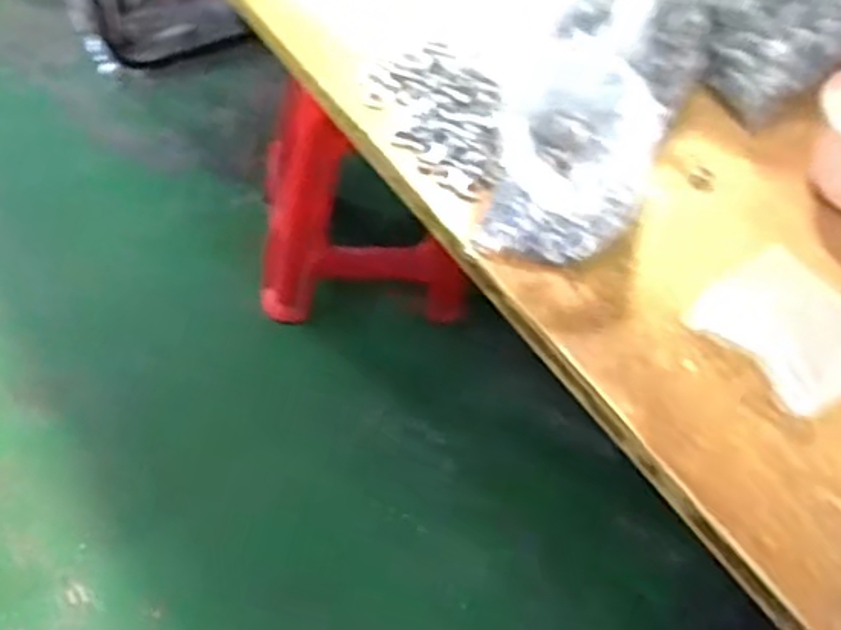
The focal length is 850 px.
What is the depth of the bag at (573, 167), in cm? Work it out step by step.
Edge pixels: (601, 47), (554, 264)
Actual span ≈ 20.4 cm
Apparent span = √((601 − 554)² + (264 − 47)²) = 222 px
Distance = focal length × actual span / apparent span = 850 × 20.4 / 222 = 78.1 cm
